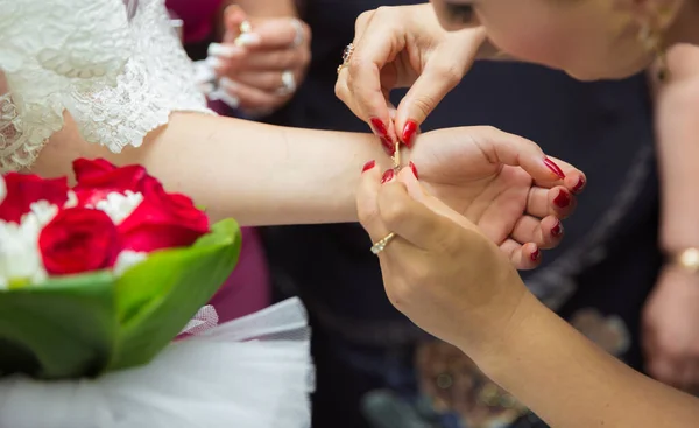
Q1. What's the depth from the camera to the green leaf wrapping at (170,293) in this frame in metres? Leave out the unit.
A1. 0.736

